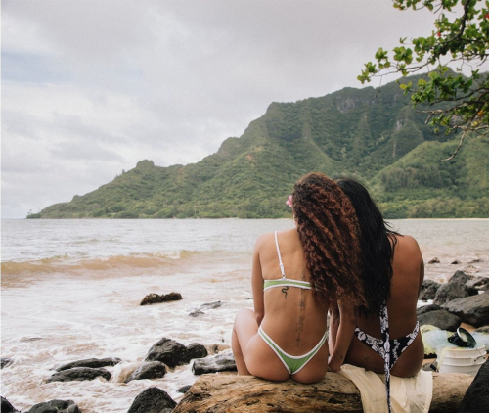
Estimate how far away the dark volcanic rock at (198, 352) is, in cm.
536.7
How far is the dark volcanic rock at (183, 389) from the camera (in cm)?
424.6
